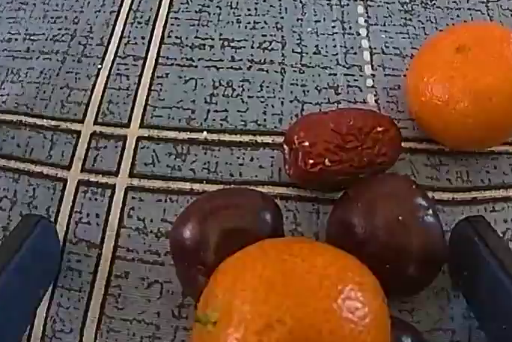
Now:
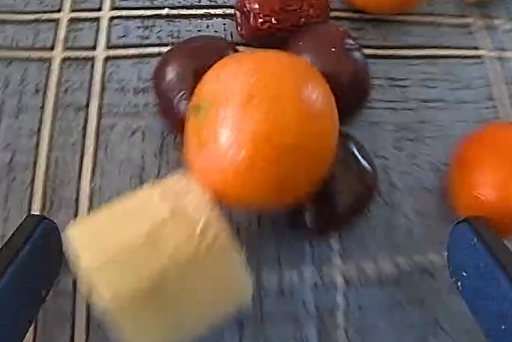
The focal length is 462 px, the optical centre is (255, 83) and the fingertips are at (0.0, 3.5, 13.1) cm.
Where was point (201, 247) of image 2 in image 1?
out of view
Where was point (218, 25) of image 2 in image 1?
[264, 158]
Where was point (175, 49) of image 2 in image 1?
[201, 200]
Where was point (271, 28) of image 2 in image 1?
[323, 172]
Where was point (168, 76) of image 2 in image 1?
[187, 235]
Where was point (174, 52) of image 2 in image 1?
[198, 205]
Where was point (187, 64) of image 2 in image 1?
[212, 225]
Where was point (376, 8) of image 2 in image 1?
[458, 141]
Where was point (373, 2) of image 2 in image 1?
[454, 135]
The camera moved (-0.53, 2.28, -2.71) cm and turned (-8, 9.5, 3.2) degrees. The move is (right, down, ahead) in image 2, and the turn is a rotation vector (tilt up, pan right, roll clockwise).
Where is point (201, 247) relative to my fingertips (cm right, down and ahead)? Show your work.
Match in image 1: out of view, so can't triangulate
Estimated depth ≈ 8.7 cm
Right of the camera = (x - centre x) × depth / focal length = (201 - 255) × 8.7 / 462 = -1.0 cm
Down from the camera = (y - centre y) × depth / focal length = (247 - 83) × 8.7 / 462 = 3.1 cm
From the fingertips = (right, down, depth) - fingertips = (-1.0, 3.1, 8.7) - (0.0, 3.5, 13.1) = (-1.0, -0.4, -4.4) cm
If I closed now, would that point be between the fingertips? maybe
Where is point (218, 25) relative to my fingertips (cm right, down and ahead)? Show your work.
Match in image 1: (264, 158)
Lens distortion: small
With the camera's turn undone = (264, 158) rotated by (8, -9.5, -3.2) degrees = (190, 95)
Shift in y = 95 - 25 = 70 px
Pixels from centre = 95 - 83 = 12 px
Depth = (focal length × move down - pixels from centre × move ahead) / shift = (462 × 2.28 - 12 × (-2.71)) / 70 = (1053.36 - (-32.52)) / 70 = 1085.88 / 70 = 15.5 cm
Right of the camera = (x - centre x) × depth / focal length = (218 - 255) × 15.5 / 462 = -1.2 cm
Down from the camera = (y - centre y) × depth / focal length = (25 - 83) × 15.5 / 462 = -1.9 cm
From the fingertips = (right, down, depth) - fingertips = (-1.2, -1.9, 15.5) - (0.0, 3.5, 13.1) = (-1.2, -5.4, 2.4) cm
If I closed now, would that point be between the fingertips? no
